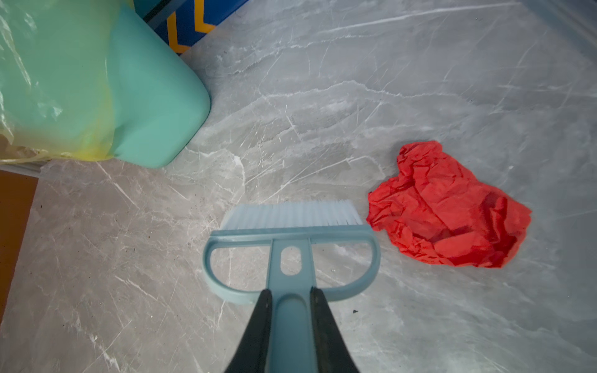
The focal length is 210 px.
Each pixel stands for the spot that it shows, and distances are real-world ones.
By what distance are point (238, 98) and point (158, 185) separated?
21.3 cm

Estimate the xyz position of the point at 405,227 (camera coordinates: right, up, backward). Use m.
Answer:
(0.102, -0.039, -0.187)

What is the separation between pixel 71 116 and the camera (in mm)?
226

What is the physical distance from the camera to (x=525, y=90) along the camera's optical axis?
198 millimetres

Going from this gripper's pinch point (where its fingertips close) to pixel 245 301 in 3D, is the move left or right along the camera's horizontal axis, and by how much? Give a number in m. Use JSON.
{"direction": "left", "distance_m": 0.021}

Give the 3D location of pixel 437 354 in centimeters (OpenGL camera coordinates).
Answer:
(12.1, -13.6, -17.4)

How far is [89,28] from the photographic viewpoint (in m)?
0.215

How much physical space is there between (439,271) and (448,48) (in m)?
0.229

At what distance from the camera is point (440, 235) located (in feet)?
0.600

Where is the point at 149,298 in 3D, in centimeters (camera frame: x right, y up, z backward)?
(-22.1, -17.2, -32.6)

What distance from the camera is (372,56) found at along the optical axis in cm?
27.9

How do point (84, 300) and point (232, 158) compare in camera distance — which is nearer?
point (232, 158)

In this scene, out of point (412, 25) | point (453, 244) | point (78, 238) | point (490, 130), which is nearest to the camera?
point (453, 244)

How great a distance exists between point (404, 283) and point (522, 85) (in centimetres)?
20.9

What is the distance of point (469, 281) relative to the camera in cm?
17.8

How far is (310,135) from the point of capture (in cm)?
28.4

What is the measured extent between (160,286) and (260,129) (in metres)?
0.273

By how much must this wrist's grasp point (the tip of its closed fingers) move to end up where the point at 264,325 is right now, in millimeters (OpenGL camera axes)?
(-8, 6, 26)

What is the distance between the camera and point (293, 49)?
0.343 metres

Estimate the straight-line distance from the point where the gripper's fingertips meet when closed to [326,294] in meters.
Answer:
0.018

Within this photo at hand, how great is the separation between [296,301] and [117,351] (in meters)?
0.411

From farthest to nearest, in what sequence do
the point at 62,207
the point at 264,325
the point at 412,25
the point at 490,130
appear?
the point at 62,207, the point at 412,25, the point at 490,130, the point at 264,325

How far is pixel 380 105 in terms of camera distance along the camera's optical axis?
0.255 m

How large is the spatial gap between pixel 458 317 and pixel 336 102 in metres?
0.244

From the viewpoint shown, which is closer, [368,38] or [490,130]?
[490,130]

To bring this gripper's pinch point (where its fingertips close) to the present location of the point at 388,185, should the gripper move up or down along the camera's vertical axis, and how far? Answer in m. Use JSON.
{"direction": "up", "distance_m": 0.045}

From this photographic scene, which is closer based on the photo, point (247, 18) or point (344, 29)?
point (344, 29)
